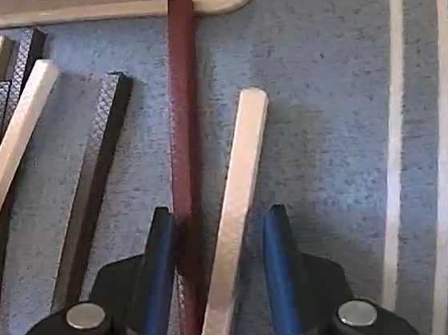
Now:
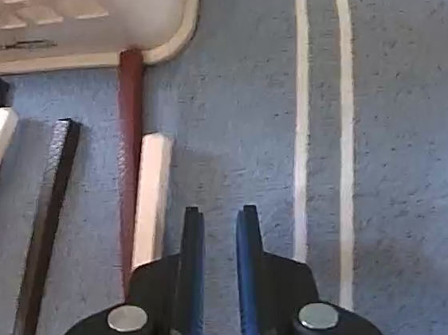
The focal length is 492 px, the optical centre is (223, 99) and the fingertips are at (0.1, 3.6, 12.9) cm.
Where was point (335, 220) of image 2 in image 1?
[431, 190]
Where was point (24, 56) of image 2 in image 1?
[66, 4]
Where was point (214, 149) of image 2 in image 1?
[295, 109]
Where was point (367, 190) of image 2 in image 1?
out of view
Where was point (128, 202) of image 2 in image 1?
[183, 169]
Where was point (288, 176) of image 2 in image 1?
[382, 141]
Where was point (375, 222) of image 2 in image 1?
out of view
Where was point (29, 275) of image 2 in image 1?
[70, 248]
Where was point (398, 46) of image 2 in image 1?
out of view
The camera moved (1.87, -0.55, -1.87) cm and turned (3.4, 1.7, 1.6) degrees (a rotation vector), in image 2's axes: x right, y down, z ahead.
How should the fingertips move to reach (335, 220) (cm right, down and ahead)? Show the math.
Match in image 1: (431, 190)
Lens distortion: too large to triangulate
Estimated depth: about 13.1 cm
Right of the camera: about 3.1 cm
Down from the camera: about 3.4 cm
From the fingertips = (right, down, depth) - fingertips = (3.1, 3.4, 13.1) - (0.1, 3.6, 12.9) = (3.0, -0.2, 0.2) cm
Would the fingertips close on that exact spot? maybe
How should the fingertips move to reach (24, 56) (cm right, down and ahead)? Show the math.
Match in image 1: (66, 4)
Lens distortion: too large to triangulate
Estimated depth: about 19.0 cm
Right of the camera: about -8.2 cm
Down from the camera: about -1.7 cm
From the fingertips = (right, down, depth) - fingertips = (-8.2, -1.7, 19.0) - (0.1, 3.6, 12.9) = (-8.3, -5.3, 6.1) cm
Would the fingertips close on that exact spot? no
